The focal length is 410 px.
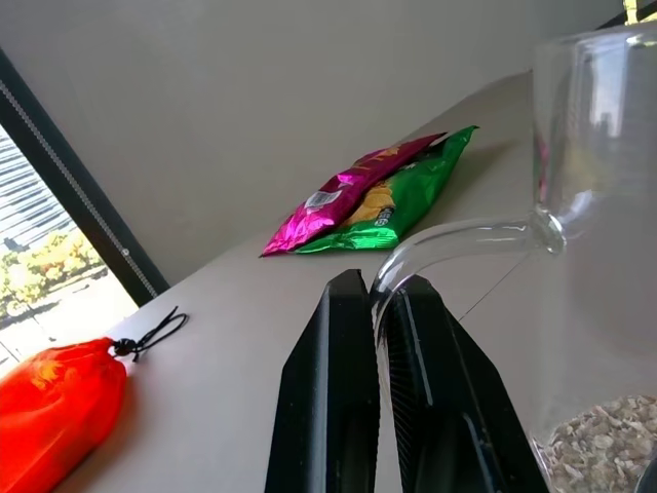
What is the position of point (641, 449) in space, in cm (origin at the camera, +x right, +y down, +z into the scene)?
(10.1, 6.4, 12.9)

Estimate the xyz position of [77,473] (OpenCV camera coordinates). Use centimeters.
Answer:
(-15.1, 13.6, 24.2)

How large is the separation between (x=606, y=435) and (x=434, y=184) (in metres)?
0.264

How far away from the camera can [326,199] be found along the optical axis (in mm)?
397

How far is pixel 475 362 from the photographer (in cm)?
6.6

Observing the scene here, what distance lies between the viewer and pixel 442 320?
0.238 ft

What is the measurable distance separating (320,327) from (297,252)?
33.8cm

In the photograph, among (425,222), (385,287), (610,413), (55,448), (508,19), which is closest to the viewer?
(385,287)

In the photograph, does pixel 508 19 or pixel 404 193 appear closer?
pixel 404 193

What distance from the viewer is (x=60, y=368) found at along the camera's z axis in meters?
0.270

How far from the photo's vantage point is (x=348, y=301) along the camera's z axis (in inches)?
2.94

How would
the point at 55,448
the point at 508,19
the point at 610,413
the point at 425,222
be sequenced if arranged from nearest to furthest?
1. the point at 610,413
2. the point at 55,448
3. the point at 425,222
4. the point at 508,19

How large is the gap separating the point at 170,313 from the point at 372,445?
1.304ft

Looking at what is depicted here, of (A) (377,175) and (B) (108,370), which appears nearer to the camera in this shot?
(B) (108,370)

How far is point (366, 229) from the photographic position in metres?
0.348

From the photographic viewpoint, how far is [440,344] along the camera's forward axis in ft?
0.221

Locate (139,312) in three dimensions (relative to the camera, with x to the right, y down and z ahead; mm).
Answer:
(-222, 74, 475)

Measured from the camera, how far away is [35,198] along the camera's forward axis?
106.5 cm

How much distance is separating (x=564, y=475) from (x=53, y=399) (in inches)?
11.08

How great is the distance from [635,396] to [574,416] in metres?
0.022

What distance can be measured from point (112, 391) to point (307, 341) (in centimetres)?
28.1

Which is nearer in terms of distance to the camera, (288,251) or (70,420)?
(70,420)

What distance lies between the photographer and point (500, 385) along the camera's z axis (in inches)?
2.50
